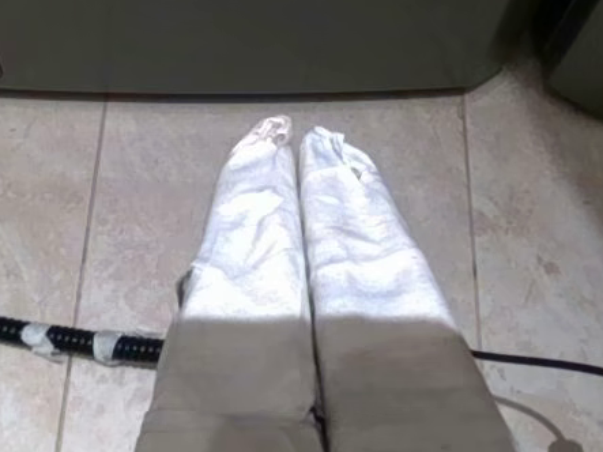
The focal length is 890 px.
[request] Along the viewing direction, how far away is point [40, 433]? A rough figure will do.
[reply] approx. 70 centimeters
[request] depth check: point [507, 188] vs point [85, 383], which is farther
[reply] point [507, 188]
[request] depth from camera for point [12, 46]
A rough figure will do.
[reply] approx. 73 centimeters
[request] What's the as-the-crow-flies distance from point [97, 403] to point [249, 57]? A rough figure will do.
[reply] approx. 31 centimeters
